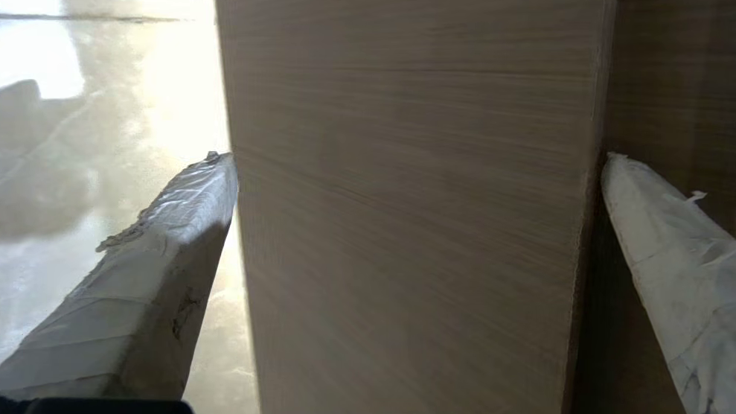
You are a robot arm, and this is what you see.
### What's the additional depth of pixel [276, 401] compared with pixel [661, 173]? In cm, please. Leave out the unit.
22.2

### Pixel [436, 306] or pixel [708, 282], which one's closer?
pixel [708, 282]

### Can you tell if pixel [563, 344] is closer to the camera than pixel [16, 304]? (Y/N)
Y.

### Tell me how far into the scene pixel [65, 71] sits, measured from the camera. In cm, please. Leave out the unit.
42.9

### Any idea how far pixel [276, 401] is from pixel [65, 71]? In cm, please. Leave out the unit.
34.0

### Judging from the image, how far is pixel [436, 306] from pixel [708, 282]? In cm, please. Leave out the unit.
9.8

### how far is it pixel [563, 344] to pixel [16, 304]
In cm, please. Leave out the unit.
49.6

